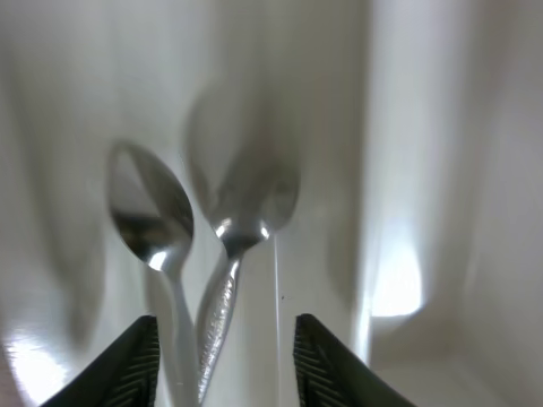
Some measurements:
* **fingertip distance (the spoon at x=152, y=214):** 0.054 m.
